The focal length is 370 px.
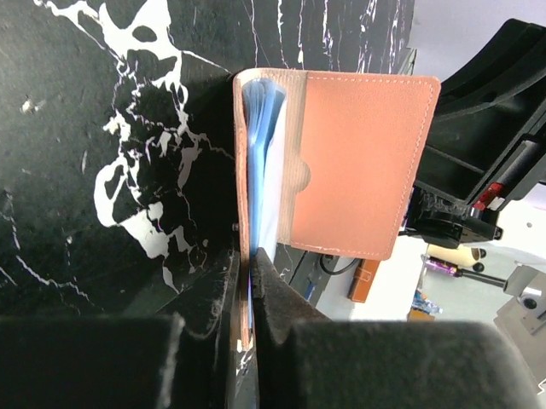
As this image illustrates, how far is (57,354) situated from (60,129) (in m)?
0.08

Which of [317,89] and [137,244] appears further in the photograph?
[317,89]

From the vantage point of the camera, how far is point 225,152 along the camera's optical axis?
0.553 feet

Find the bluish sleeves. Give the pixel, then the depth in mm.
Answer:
(260, 160), 125 mm

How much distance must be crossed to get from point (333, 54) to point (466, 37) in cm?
41.1

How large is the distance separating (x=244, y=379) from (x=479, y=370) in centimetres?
27.8

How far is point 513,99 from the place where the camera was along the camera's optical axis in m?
0.21

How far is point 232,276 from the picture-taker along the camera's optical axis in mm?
108

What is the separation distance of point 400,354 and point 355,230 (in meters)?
0.17

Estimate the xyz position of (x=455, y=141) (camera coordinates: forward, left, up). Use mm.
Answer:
(228, -110, 38)

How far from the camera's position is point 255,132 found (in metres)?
0.13

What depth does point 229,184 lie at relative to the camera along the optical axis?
179mm

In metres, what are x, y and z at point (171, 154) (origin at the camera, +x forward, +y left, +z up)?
(0.133, 0.037, 0.018)

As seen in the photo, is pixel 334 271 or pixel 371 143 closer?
pixel 371 143

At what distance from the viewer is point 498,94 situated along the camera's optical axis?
206 mm

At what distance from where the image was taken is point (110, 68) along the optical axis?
0.328 ft

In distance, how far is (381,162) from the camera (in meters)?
0.18

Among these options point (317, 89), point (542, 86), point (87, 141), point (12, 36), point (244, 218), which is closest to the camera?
point (12, 36)
